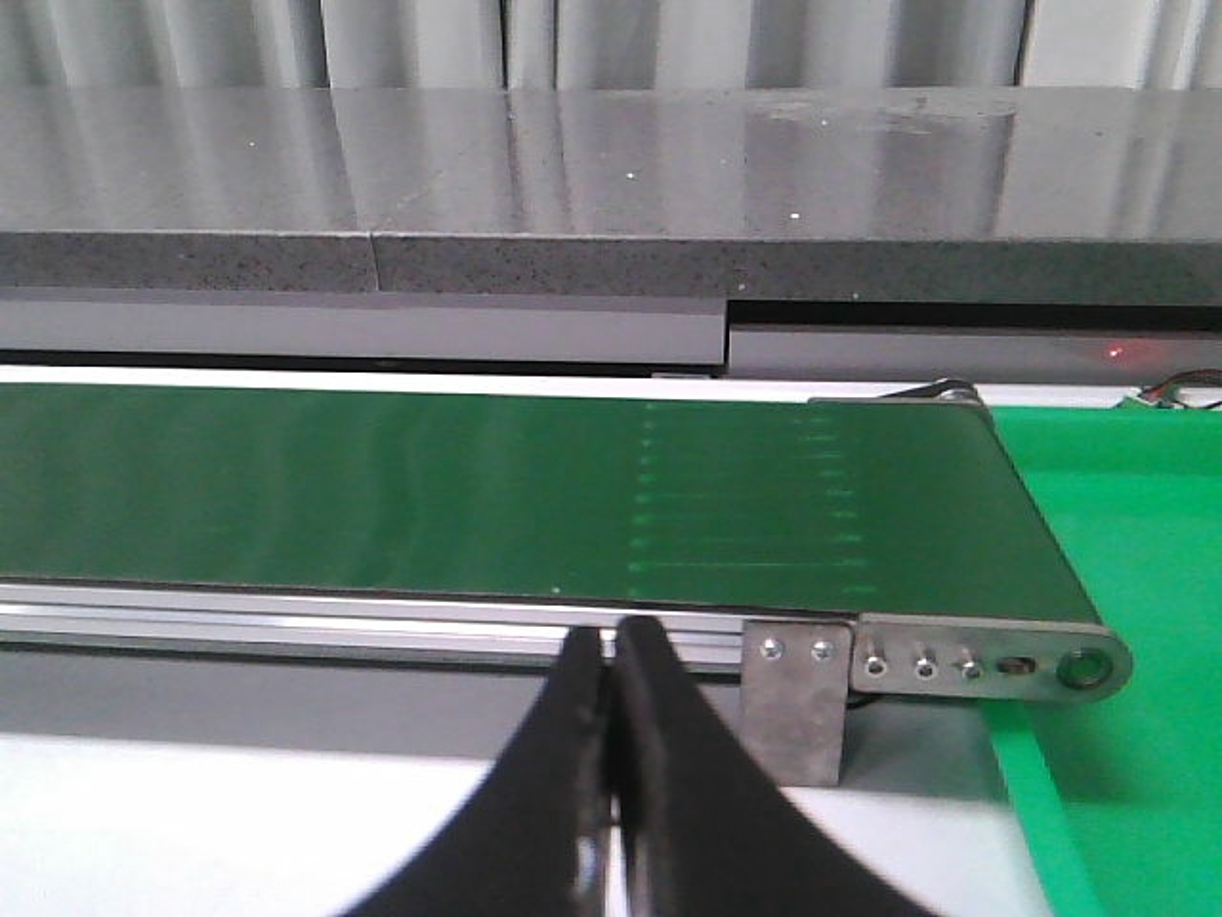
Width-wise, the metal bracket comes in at 0.03 m.
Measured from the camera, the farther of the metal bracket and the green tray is the green tray.
